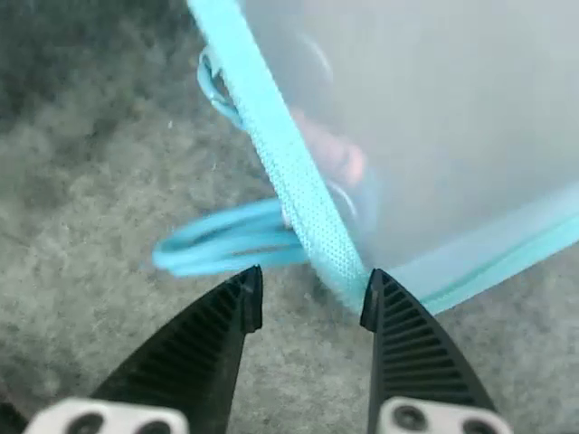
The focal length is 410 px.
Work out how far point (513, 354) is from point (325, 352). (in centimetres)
roughly 8.3 centimetres
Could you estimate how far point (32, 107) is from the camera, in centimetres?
roughly 13.7 centimetres
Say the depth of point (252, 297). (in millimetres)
roughly 119 millimetres
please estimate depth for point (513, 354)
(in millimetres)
roughly 179 millimetres
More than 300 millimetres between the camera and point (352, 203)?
nope
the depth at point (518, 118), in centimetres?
roughly 14.9 centimetres
